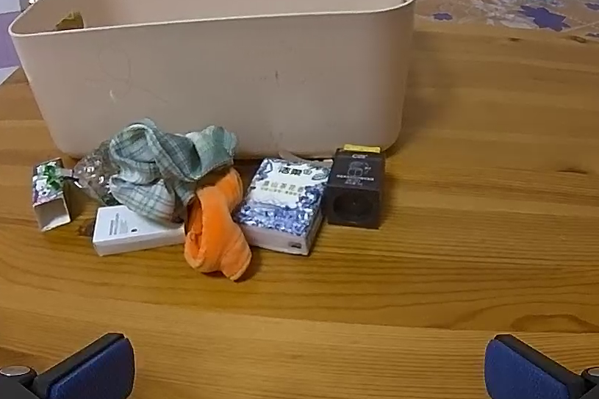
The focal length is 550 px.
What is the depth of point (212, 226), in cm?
31.3
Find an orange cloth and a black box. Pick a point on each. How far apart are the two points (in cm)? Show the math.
Orange cloth: at (218, 237), depth: about 31.3 cm
Black box: at (356, 186), depth: about 33.7 cm
Offset in the image plane: about 8.6 cm
Depth offset = 33.7 - 31.3 = 2.4 cm
Distance = sqrt(offset in the image plane^2 + depth offset^2) = sqrt(8.6^2 + 2.4^2) = 8.9 cm
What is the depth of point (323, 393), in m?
0.265
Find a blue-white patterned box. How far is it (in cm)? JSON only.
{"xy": [284, 204], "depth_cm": 34.0}
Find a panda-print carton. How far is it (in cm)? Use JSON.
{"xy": [51, 193], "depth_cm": 35.5}
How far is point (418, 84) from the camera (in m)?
0.492
